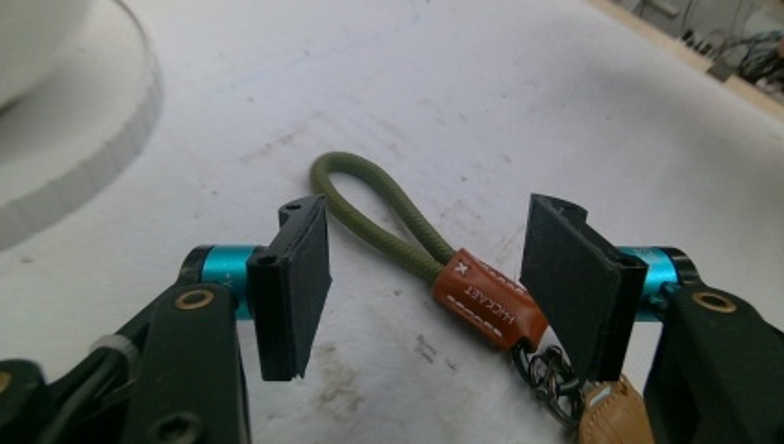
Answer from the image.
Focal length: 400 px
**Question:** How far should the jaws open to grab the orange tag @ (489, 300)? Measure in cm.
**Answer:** 2.0 cm

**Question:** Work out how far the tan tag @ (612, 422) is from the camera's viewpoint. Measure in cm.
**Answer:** 12.2 cm

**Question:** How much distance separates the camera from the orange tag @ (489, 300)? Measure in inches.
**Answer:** 5.3 in

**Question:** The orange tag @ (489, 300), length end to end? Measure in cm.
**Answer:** 3.8 cm

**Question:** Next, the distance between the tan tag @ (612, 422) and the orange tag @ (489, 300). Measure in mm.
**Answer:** 52 mm

